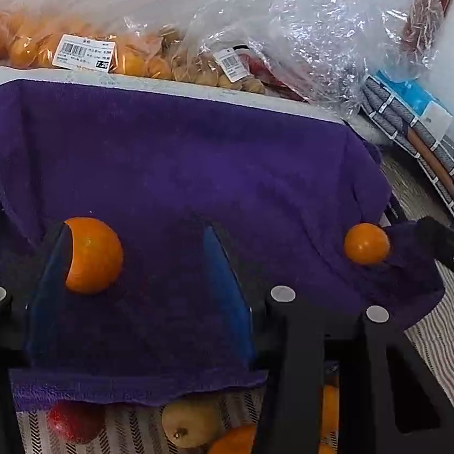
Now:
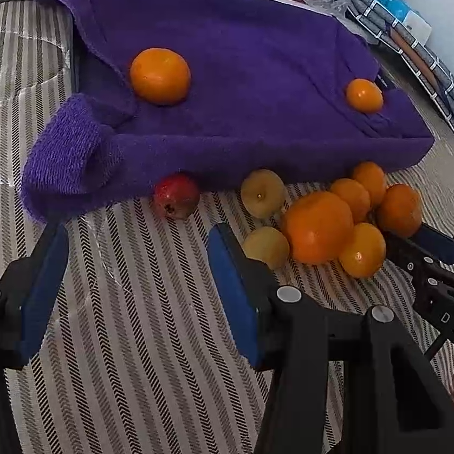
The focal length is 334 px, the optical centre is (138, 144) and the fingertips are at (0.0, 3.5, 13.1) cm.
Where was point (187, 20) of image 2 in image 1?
[152, 148]
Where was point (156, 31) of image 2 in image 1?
[109, 168]
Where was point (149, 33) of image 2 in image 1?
[98, 171]
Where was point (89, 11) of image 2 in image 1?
[19, 147]
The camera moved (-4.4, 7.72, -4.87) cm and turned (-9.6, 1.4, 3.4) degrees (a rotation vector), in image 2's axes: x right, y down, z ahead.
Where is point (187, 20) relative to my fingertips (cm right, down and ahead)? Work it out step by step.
Same point in image 1: (152, 148)
Lens distortion: too large to triangulate
Depth by eye ≈ 30.4 cm
Right of the camera ≈ 4.8 cm
Down from the camera ≈ -12.0 cm
From the fingertips = (right, down, depth) - fingertips = (4.8, -12.0, 30.4) - (0.0, 3.5, 13.1) = (4.8, -15.5, 17.3) cm
Would the fingertips close on that exact spot? no
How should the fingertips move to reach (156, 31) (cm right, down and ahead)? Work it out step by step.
Same point in image 1: (109, 168)
Lens distortion: small
Corrected for the turn = (109, 168) rotated by (9.6, -1.4, -3.4) degrees = (101, 114)
Shift in y = 114 - 31 = 83 px
Pixels from centre = 114 - 144 = -30 px
Depth = (focal length · move down - pixels from centre · move ahead) / shift = (334 · 7.72 - (-30) · (-4.87)) / 83 = (2578.48 - 146.1) / 83 = 2432.38 / 83 = 29.3 cm
Right of the camera ≈ 1.7 cm
Down from the camera ≈ -10.4 cm
From the fingertips = (right, down, depth) - fingertips = (1.7, -10.4, 29.3) - (0.0, 3.5, 13.1) = (1.7, -13.9, 16.2) cm
Would the fingertips close on that exact spot? no
